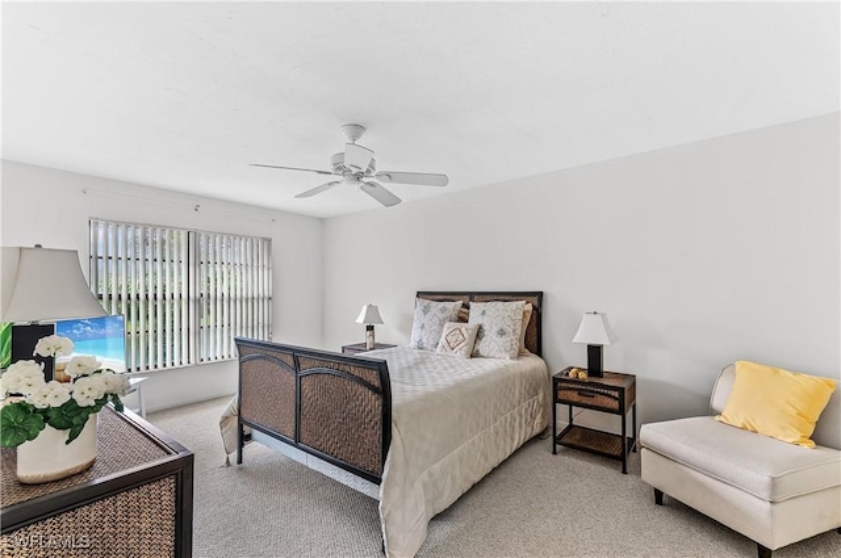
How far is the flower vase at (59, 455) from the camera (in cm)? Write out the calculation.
Edge pixels: (16, 462), (97, 441)
Real size ≈ 25.0 cm
Size in pixels = √((97 - 16)² + (462 - 441)²) = 84 px
Focal length ≈ 380 px
Depth = focal length × real size / size in pixels = 380 × 25.0 / 84 = 113.1 cm
